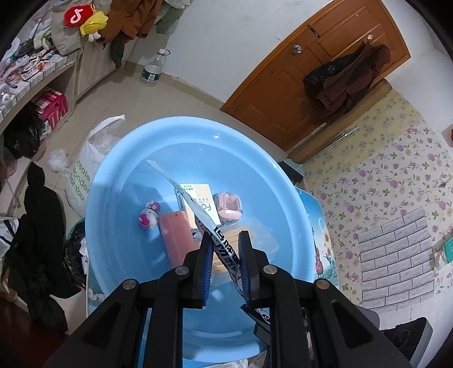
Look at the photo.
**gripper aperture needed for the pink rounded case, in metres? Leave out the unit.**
0.031

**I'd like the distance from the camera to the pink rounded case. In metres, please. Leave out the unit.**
0.199

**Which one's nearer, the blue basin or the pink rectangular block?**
blue basin

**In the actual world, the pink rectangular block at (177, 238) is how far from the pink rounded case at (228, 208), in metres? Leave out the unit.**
0.069

